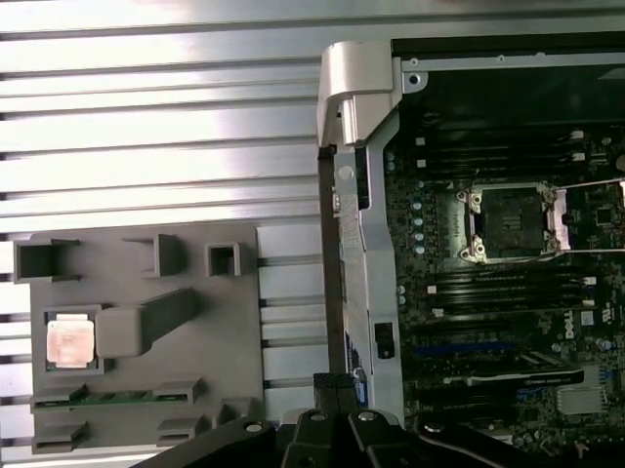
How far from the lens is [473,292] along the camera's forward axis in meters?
0.362

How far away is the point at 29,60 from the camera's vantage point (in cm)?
38.3

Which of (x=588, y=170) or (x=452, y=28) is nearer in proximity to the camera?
(x=588, y=170)

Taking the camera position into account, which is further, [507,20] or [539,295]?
[507,20]

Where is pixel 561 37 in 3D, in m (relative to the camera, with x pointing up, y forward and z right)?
(0.114, 0.217, 0.142)

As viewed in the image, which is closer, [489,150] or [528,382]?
[528,382]

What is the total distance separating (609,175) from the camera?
37.0cm

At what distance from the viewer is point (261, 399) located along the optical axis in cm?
37.1

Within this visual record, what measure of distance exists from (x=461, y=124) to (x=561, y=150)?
0.328 feet

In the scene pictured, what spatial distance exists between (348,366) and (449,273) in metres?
0.128

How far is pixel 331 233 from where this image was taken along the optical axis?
36.3cm

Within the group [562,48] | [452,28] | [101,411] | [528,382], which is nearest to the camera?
[562,48]

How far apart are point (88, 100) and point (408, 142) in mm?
318

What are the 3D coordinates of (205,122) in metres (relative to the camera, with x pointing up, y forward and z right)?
(0.115, 0.384, -0.104)

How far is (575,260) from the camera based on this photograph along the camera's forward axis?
36.6 cm

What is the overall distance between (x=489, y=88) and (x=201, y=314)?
0.306 metres

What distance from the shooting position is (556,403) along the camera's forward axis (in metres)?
0.361

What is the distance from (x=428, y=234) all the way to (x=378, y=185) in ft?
0.507

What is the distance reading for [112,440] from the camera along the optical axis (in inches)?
14.40

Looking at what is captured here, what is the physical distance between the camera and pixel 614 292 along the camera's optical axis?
1.203 feet

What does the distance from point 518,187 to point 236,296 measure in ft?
0.943

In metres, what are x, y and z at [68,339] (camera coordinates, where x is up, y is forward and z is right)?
(-0.094, 0.353, -0.222)

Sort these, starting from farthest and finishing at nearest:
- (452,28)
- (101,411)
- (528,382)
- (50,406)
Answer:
1. (452,28)
2. (101,411)
3. (50,406)
4. (528,382)
